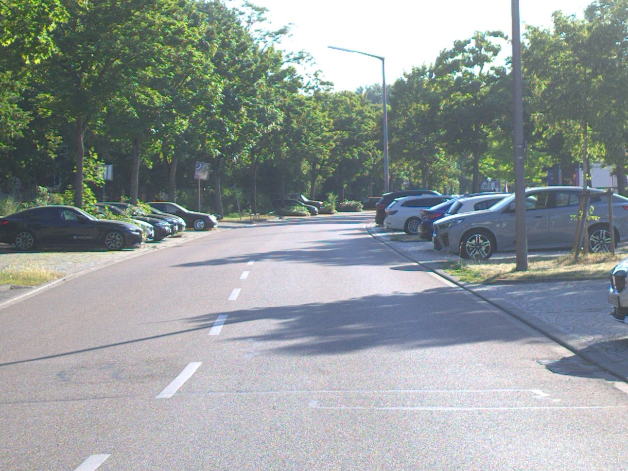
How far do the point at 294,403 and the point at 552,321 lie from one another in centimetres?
815

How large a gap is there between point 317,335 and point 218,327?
1.67 meters

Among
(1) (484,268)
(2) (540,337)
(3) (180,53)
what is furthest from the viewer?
(3) (180,53)

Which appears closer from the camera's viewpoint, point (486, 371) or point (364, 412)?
point (364, 412)

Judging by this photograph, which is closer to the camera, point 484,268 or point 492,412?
point 492,412

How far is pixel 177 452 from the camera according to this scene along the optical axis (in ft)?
34.0

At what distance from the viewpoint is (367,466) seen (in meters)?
9.87

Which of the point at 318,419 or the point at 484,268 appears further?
the point at 484,268

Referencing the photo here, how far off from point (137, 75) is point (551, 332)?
37.6 metres

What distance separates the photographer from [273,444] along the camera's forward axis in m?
10.6

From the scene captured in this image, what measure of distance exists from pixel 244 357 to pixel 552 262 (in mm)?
17134

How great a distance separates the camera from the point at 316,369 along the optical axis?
15.7 m

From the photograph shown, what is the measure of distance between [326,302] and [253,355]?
7.71 meters

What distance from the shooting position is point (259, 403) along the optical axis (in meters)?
12.8

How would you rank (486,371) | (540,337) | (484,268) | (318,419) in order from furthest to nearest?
(484,268)
(540,337)
(486,371)
(318,419)

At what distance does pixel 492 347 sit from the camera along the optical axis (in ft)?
57.6

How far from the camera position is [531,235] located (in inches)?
1419

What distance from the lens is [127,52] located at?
5373 cm

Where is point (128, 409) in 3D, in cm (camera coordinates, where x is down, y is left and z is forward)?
(132, 142, 1277)

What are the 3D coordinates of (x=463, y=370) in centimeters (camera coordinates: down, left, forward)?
(124, -137, 1531)

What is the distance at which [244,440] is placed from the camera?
10942 mm

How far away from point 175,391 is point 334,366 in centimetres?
233

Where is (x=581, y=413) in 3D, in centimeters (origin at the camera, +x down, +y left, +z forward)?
(128, -192, 1195)
